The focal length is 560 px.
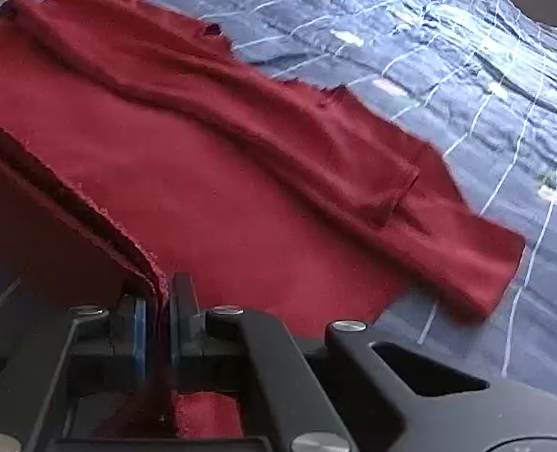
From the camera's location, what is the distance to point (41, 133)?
368 millimetres

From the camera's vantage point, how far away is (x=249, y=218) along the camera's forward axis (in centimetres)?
38.1

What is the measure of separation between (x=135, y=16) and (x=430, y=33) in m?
0.57

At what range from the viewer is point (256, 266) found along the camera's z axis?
0.35 m

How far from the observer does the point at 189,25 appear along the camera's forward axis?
57.7 centimetres

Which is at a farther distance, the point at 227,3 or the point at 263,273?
the point at 227,3

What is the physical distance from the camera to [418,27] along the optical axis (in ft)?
3.13

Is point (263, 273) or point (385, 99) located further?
point (385, 99)

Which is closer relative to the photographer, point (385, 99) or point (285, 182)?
point (285, 182)

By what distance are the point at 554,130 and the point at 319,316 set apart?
63.9 centimetres

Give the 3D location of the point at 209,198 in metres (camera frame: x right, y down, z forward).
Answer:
(-0.047, -0.018, 0.375)

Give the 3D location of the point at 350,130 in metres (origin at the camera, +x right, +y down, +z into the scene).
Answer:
(0.066, -0.083, 0.495)

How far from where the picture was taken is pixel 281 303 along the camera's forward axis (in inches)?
13.35

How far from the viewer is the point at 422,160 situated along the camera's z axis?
0.51m

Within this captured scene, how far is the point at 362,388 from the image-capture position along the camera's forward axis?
8.1 cm

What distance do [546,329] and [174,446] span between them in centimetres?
45.9

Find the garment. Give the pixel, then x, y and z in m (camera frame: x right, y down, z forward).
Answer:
(225, 152), at (-0.040, -0.056, 0.420)

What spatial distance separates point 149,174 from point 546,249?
398 mm
